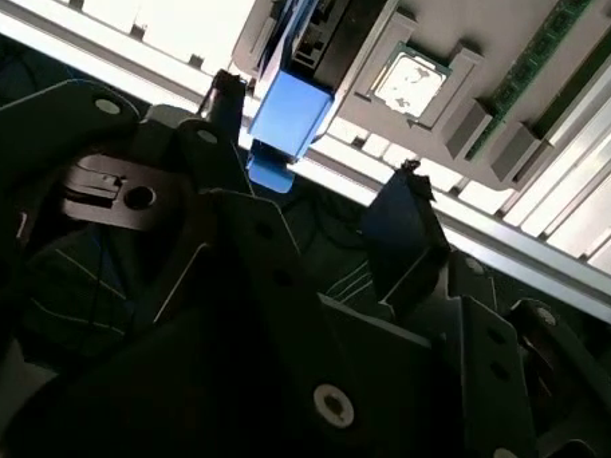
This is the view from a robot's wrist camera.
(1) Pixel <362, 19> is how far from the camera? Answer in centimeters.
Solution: 16.4
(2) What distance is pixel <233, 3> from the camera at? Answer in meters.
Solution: 0.305
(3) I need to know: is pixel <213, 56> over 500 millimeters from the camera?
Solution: no
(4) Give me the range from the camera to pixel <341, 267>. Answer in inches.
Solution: 57.1
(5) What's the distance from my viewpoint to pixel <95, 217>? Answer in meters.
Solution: 0.099
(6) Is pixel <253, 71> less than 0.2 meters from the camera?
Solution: no
